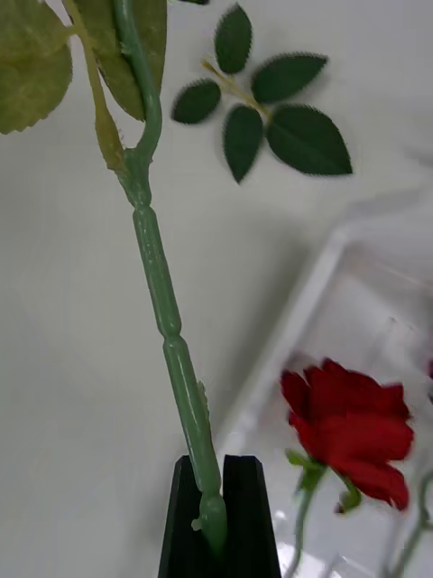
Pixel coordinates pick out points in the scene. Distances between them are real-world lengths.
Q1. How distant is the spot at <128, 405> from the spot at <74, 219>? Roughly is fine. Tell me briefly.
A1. Roughly 17 centimetres in a straight line.

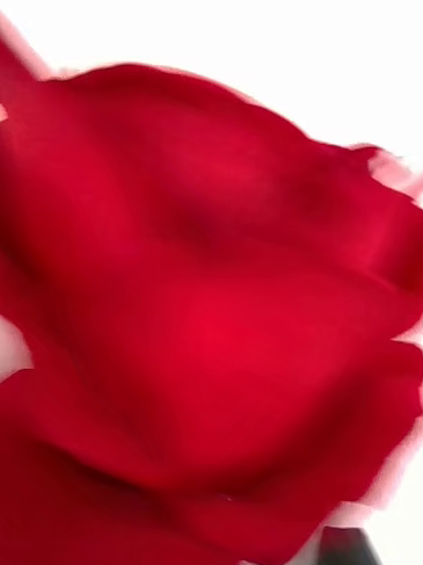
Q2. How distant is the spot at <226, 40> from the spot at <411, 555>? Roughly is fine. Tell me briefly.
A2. Roughly 12 centimetres in a straight line.

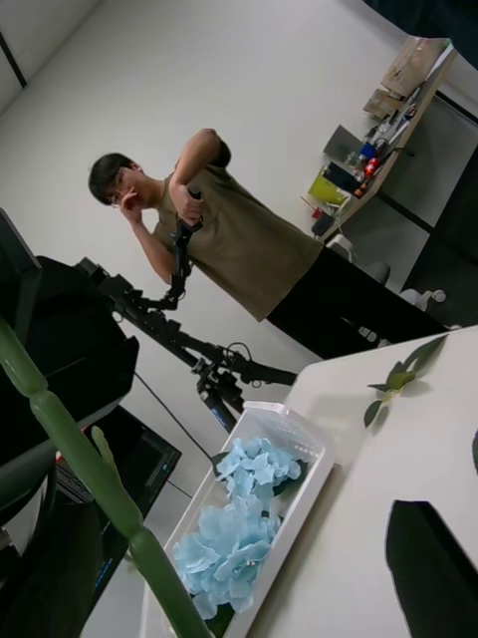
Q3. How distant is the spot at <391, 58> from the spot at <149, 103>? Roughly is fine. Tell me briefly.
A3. Roughly 166 centimetres in a straight line.

